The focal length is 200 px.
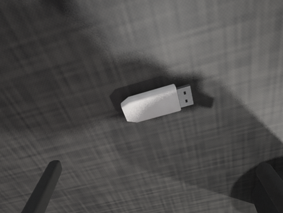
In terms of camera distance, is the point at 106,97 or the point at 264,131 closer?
the point at 106,97

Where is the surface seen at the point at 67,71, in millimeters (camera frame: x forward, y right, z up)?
(121, -46, 21)

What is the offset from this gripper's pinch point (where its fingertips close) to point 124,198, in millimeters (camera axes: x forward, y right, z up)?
(96, -25, -60)

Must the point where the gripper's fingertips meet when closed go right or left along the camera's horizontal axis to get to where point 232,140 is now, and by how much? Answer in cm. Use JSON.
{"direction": "right", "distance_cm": 6.4}

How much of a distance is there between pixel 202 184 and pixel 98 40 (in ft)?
0.505

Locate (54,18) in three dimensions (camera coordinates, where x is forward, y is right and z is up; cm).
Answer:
(10.5, -4.7, 4.7)

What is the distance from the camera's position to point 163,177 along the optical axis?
17.6cm

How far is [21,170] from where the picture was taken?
16.4 cm

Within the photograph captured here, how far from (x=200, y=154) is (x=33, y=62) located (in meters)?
0.139

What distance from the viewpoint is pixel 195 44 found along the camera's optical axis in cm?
11.6

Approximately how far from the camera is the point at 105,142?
15.2cm

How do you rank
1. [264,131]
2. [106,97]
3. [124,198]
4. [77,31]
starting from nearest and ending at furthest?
[77,31] → [106,97] → [264,131] → [124,198]

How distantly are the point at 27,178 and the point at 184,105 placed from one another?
147 mm

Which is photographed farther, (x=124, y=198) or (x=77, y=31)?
(x=124, y=198)

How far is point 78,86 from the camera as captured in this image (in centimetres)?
12.6

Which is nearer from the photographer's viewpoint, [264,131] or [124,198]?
[264,131]

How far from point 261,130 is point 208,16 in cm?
9.8

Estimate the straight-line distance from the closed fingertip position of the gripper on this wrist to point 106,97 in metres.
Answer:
0.061

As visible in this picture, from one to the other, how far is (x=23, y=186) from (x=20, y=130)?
0.211ft

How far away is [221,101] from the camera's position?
0.450ft

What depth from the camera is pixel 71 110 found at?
13.6cm

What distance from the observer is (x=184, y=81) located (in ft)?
0.420

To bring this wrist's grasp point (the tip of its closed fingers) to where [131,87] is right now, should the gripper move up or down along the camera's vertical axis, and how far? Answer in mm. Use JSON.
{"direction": "up", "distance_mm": 40}

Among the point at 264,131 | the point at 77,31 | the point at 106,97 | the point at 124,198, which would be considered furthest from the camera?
the point at 124,198

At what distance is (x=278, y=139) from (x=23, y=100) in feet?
0.632

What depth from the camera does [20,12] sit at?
0.339ft

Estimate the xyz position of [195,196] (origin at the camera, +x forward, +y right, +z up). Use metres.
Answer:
(0.192, 0.053, -0.087)
